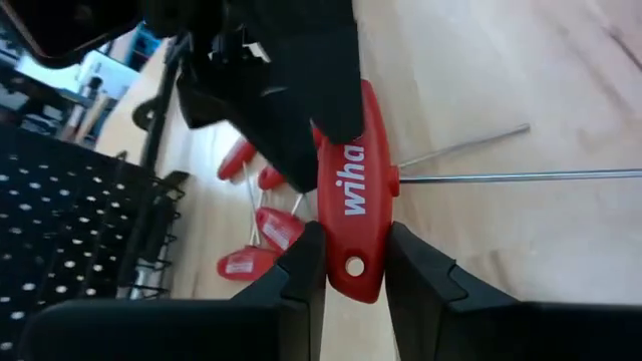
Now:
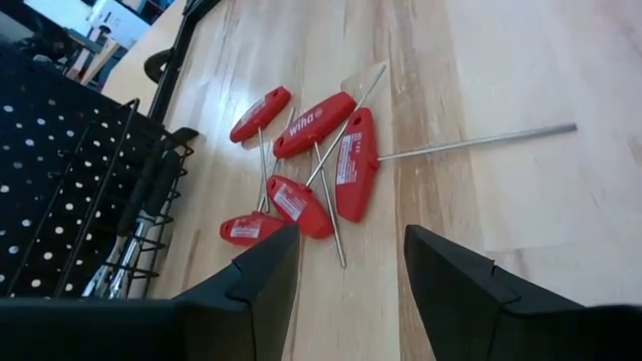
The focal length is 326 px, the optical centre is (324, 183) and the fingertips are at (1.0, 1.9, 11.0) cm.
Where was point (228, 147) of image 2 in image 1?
[217, 185]
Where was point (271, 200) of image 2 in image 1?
[261, 232]
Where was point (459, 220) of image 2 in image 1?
[436, 228]
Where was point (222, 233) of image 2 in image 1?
[219, 270]
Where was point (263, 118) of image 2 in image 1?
[246, 153]
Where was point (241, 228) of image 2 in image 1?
[235, 263]
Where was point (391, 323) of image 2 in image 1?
[387, 336]
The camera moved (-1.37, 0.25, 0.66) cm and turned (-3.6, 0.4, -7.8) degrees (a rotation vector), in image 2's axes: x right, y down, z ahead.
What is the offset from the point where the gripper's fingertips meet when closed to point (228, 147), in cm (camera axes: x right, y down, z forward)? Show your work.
Same point in image 1: (217, 185)
Lens distortion: small, but the parallax is too slight for a reliable depth
Depth by eye ≈ 34.3 cm
Right of the camera = (x - centre x) * depth / focal length = (228 - 324) * 34.3 / 326 = -10.1 cm
Down from the camera = (y - centre y) * depth / focal length = (147 - 183) * 34.3 / 326 = -3.8 cm
Offset = (right, down, depth) - fingertips = (-10.1, -3.8, 34.3) - (1.0, 1.9, 11.0) = (-11.1, -5.7, 23.3) cm
Between the fingers? no
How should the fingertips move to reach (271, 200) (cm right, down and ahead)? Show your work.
Same point in image 1: (261, 232)
Lens distortion: small
Corrected for the turn = (261, 232) rotated by (3.6, -0.4, 7.8) degrees = (254, 202)
Disparity in x = 254 - 271 = -17 px
Pixels from centre = 254 - 324 = -70 px
Depth = (focal length * move right - pixels from centre * move ahead) / disparity = (326 * (-1.37) - (-70) * 0.66) / (-17) = (-446.62 - (-46.2)) / (-17) = -400.42 / (-17) = 23.6 cm
Right of the camera = (x - centre x) * depth / focal length = (271 - 324) * 23.6 / 326 = -3.8 cm
Down from the camera = (y - centre y) * depth / focal length = (200 - 183) * 23.6 / 326 = 1.2 cm
Offset = (right, down, depth) - fingertips = (-3.8, 1.2, 23.6) - (1.0, 1.9, 11.0) = (-4.8, -0.7, 12.6) cm
Between the fingers? no
